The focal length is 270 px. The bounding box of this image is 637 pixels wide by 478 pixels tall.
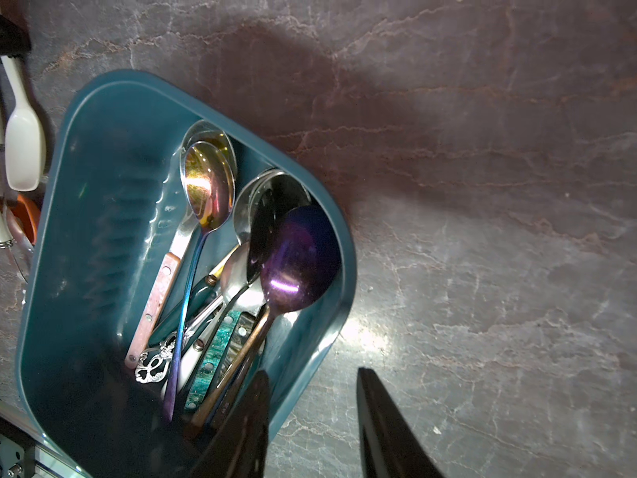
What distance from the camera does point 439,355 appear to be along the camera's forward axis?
0.179m

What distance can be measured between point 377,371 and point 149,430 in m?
0.190

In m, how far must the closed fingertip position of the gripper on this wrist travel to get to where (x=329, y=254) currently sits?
0.061

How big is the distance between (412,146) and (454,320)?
0.104 metres

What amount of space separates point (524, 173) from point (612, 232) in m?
0.052

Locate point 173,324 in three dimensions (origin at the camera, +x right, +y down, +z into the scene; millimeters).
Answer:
(-112, 61, 205)

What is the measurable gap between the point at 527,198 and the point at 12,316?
460mm

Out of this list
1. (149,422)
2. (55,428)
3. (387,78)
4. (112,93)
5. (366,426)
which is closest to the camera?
(366,426)

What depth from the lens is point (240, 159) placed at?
6.80 inches

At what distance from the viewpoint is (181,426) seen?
0.728 ft

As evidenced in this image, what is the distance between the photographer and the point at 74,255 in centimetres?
16.7

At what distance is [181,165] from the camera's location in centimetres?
16.8

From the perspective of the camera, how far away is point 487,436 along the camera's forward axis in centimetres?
18.3

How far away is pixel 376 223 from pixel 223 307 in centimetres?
11.6

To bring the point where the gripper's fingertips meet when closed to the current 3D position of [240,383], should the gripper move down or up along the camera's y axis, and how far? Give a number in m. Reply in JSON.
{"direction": "down", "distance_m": 0.050}

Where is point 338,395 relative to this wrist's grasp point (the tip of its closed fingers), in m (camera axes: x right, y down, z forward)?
(0.016, 0.060, 0.106)

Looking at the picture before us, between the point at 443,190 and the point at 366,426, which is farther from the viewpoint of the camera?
the point at 443,190

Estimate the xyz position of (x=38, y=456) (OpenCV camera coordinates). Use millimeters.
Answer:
(-330, 238, 311)

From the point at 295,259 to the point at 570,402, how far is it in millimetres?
185

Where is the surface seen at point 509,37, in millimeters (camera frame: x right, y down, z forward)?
(97, -95, 136)

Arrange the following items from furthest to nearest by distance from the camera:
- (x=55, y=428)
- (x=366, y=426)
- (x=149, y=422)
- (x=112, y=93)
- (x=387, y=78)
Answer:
1. (x=149, y=422)
2. (x=55, y=428)
3. (x=387, y=78)
4. (x=112, y=93)
5. (x=366, y=426)

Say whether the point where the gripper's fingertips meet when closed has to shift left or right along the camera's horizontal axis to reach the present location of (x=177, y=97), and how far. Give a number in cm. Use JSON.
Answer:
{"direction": "left", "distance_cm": 5.8}

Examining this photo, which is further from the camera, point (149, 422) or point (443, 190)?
point (149, 422)

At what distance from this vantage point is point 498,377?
17.3 centimetres

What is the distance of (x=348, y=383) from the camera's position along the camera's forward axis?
0.652 ft

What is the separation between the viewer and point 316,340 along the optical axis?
124 mm

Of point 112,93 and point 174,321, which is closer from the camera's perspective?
point 112,93
